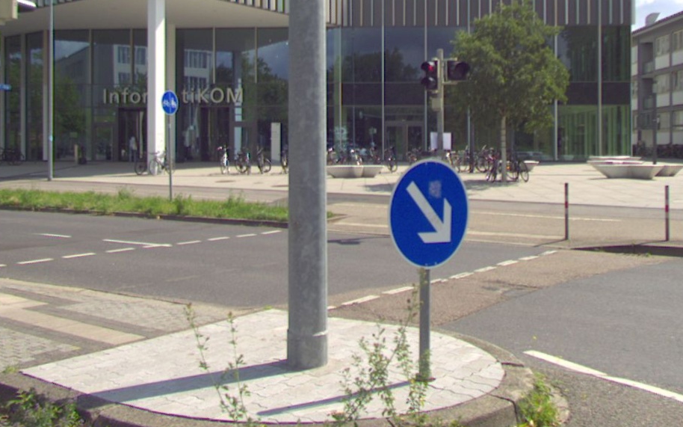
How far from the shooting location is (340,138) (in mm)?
43587

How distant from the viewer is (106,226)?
1618cm

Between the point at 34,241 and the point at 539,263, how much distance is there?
27.9ft

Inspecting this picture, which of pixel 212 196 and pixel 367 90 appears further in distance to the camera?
pixel 367 90

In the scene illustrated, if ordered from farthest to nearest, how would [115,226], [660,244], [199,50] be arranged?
[199,50] → [115,226] → [660,244]

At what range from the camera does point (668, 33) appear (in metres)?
61.8

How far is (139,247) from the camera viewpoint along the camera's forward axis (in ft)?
40.7

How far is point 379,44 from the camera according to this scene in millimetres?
43525

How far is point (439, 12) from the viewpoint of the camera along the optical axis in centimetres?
4327

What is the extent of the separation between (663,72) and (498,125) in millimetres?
46468

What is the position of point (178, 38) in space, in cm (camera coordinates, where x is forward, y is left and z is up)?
(4354, 980, 1014)

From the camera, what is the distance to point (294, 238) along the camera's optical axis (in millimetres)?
14158

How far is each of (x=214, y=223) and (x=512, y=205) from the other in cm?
808

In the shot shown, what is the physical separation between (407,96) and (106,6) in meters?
18.0

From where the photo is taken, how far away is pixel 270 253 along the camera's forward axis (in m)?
11.9

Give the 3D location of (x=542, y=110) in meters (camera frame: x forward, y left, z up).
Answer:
(24.75, -6.62, 3.33)

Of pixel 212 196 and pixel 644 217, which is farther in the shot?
pixel 212 196

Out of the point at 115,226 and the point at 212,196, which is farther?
the point at 212,196

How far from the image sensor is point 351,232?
591 inches

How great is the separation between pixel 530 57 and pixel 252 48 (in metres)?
27.3

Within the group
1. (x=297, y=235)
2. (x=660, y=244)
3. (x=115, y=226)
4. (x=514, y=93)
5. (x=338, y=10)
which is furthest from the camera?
(x=338, y=10)

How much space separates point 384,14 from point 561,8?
33.9ft

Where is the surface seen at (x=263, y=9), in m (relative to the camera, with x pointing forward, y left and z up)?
(37.33, 4.01, 10.16)
